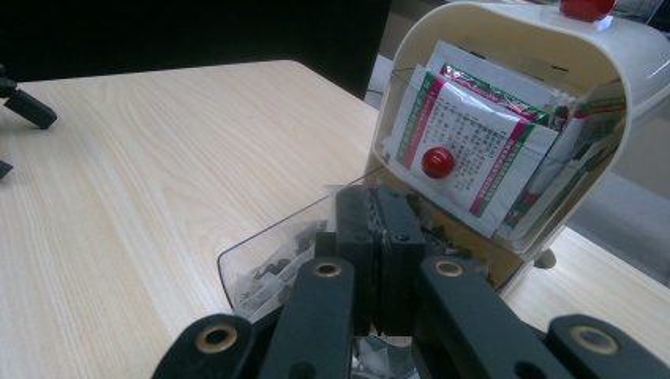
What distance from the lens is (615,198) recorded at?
4.661ft

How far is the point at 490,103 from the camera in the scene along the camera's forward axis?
6.79 inches

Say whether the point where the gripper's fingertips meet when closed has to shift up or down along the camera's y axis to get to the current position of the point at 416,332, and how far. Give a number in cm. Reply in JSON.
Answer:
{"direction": "down", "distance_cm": 2.6}

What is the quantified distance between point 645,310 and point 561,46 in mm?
296

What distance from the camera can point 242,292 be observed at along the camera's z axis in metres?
0.197

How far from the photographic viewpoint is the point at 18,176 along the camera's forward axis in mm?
312

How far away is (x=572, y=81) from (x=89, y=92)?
526mm

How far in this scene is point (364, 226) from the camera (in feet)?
0.287

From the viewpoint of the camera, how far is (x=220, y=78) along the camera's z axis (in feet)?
1.803

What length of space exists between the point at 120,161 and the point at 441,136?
322 mm

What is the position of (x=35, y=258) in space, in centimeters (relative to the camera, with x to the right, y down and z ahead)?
(-22.1, 5.1, 25.2)

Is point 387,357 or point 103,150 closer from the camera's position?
point 387,357

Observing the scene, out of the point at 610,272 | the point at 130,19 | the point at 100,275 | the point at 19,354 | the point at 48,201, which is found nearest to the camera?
the point at 19,354

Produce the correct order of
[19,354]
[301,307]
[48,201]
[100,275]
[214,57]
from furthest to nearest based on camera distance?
1. [214,57]
2. [48,201]
3. [100,275]
4. [19,354]
5. [301,307]

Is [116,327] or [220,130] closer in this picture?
[116,327]

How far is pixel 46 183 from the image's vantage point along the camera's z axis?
310mm

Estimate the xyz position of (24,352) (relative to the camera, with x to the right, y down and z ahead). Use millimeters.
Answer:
(-184, 97, 203)

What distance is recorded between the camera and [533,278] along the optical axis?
32.6 centimetres

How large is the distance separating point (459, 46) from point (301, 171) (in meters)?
0.232

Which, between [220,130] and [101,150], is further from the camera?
[220,130]

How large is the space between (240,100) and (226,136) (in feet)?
0.350

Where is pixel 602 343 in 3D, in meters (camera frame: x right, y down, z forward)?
(0.043, 0.025, 0.055)

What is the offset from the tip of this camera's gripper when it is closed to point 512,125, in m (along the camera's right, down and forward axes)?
(0.076, -0.037, 0.050)

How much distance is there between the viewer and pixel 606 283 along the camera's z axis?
33.8cm

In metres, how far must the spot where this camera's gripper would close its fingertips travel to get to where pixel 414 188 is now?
0.114

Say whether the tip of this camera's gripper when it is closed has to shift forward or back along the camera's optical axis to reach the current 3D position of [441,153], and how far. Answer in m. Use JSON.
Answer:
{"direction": "forward", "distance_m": 0.070}

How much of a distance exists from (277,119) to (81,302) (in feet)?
1.038
